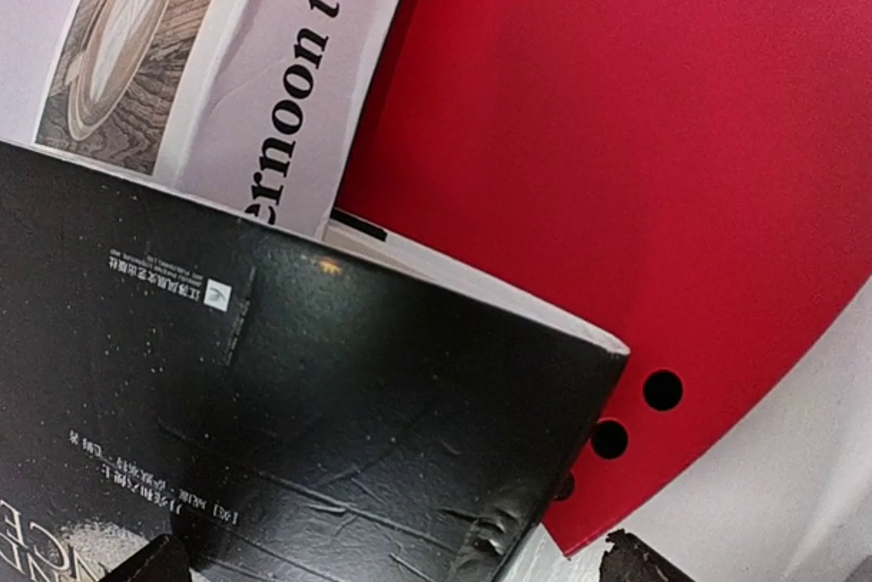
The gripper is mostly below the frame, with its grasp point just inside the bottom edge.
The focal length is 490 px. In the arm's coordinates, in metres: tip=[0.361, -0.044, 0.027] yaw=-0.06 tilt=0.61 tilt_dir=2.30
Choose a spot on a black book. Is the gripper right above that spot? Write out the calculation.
Black book: pixel (242, 413)
Spot straight below the gripper: (403, 565)
Offset right in the image ≈ -0.019 m
Offset up in the image ≈ 0.036 m
Image right, in the arm's axes = (cos(yaw), sin(yaw)) = (cos(-0.06), sin(-0.06)) = (0.998, -0.060)
Image up, in the arm's axes = (-sin(yaw), cos(yaw)) = (0.060, 0.998)
Move = offset right × image right + offset up × image up = -0.019 × (0.998, -0.060) + 0.036 × (0.060, 0.998) = (-0.017, 0.037) m
Goal = tip + move = (0.361, -0.044) + (-0.017, 0.037) = (0.344, -0.007) m
Length of the move = √((-0.017)² + 0.037²) = 0.041 m
Lined up (within 0.02 m)? 0.041 ≥ 0.02, so no
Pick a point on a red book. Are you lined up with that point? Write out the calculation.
Red book: pixel (643, 199)
Spot straight below the gripper: (403, 565)
Offset right in the image ≈ 0.045 m
Offset up in the image ≈ 0.075 m
Image right, in the arm's axes = (cos(yaw), sin(yaw)) = (cos(-0.06), sin(-0.06)) = (0.998, -0.060)
Image up, in the arm's axes = (-sin(yaw), cos(yaw)) = (0.060, 0.998)
Move = offset right × image right + offset up × image up = 0.045 × (0.998, -0.060) + 0.075 × (0.060, 0.998) = (0.049, 0.072) m
Goal = tip + move = (0.361, -0.044) + (0.049, 0.072) = (0.410, 0.028) m
Length of the move = √(0.049² + 0.072²) = 0.087 m
Lined up (within 0.02 m)? 0.087 ≥ 0.02, so no
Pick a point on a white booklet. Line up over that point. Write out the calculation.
White booklet: pixel (242, 69)
Spot straight below the gripper: (403, 565)
Offset right in the image ≈ -0.023 m
Offset up in the image ≈ 0.100 m
Image right, in the arm's axes = (cos(yaw), sin(yaw)) = (cos(-0.06), sin(-0.06)) = (0.998, -0.060)
Image up, in the arm's axes = (-sin(yaw), cos(yaw)) = (0.060, 0.998)
Move = offset right × image right + offset up × image up = -0.023 × (0.998, -0.060) + 0.100 × (0.060, 0.998) = (-0.017, 0.101) m
Goal = tip + move = (0.361, -0.044) + (-0.017, 0.101) = (0.344, 0.057) m
Length of the move = √((-0.017)² + 0.101²) = 0.102 m
Lined up to begin with (within 0.02 m)? 0.102 ≥ 0.02, so no
